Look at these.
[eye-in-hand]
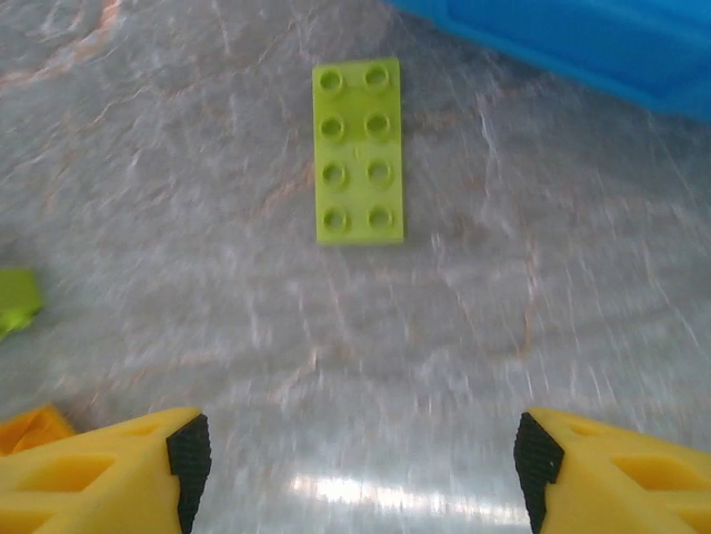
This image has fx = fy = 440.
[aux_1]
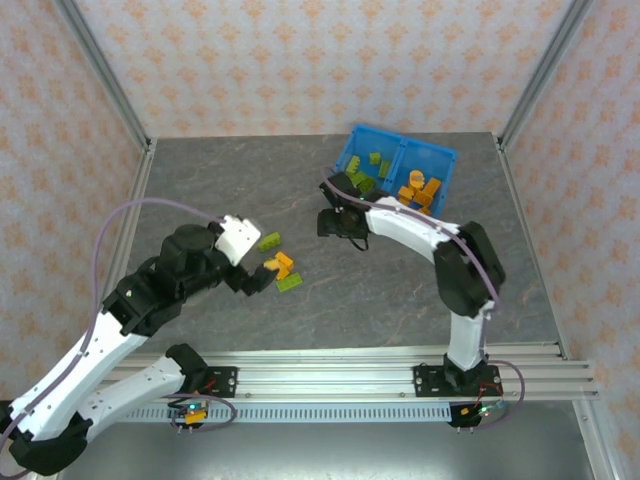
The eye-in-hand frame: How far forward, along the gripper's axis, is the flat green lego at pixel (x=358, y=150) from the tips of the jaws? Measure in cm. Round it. 9
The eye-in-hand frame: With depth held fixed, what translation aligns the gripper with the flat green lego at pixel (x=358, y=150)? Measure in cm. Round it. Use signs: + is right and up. +0, +4
